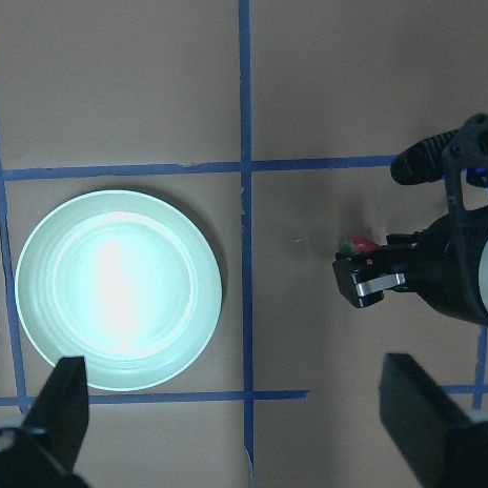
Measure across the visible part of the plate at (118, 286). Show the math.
Actual size ≈ 19.6 cm
Edge pixels: (26, 243), (210, 335)
Size in pixels = sqrt((210 - 26)^2 + (335 - 243)^2) = 206 px
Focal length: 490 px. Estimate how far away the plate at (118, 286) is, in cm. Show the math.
Distance from the camera = focal length * actual size / size in pixels = 490 * 19.6 / 206 = 46.6 cm
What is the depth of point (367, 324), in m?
0.497
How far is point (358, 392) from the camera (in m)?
0.513
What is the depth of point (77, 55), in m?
0.448
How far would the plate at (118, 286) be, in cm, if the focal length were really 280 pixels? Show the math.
Distance from the camera = focal length * actual size / size in pixels = 280 * 19.6 / 206 = 26.6 cm
